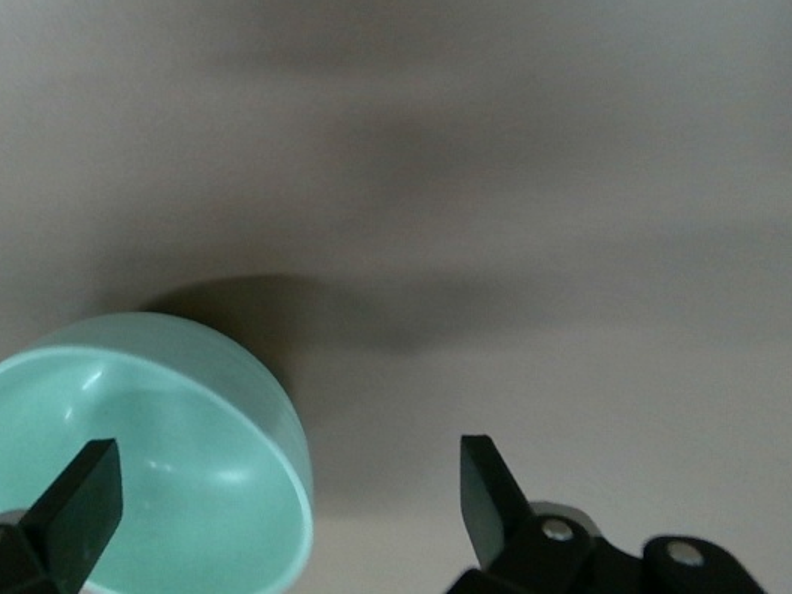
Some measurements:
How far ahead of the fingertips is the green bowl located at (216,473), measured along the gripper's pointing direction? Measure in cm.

The green bowl located at (216,473) is 8.7 centimetres ahead.

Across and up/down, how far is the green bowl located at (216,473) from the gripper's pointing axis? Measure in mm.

In the gripper frame, pointing the fingers straight at the green bowl located at (216,473) calls for a shift of 38 millimetres left and 56 millimetres down.

